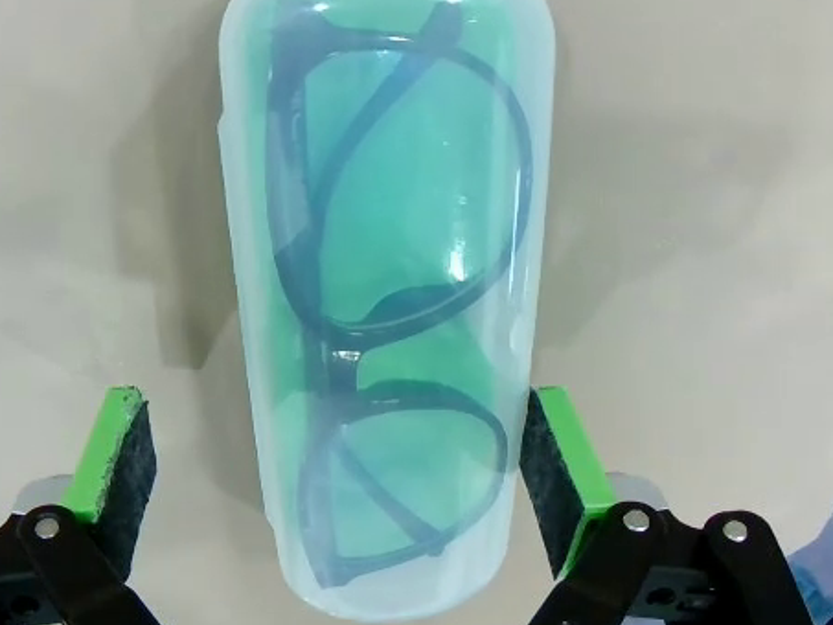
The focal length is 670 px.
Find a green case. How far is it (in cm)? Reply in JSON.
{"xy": [381, 250], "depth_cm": 11.4}
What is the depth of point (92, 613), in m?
0.071
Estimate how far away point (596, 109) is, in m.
0.146
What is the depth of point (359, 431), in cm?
12.4
